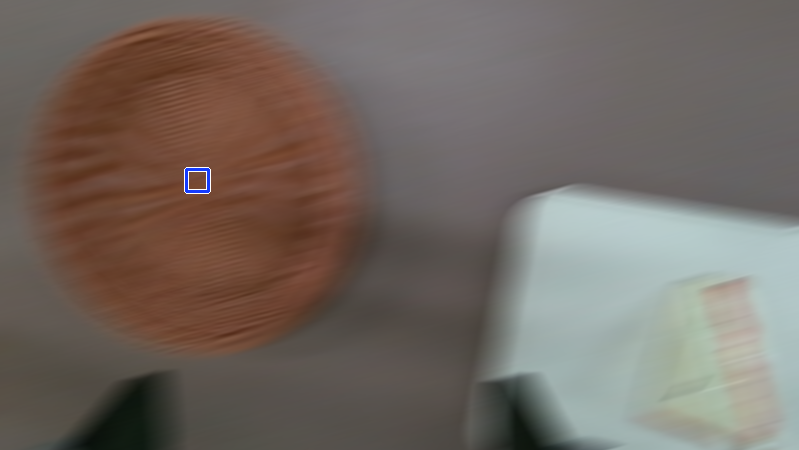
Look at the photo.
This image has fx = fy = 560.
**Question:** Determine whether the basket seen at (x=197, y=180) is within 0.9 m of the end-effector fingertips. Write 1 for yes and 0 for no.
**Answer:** 1

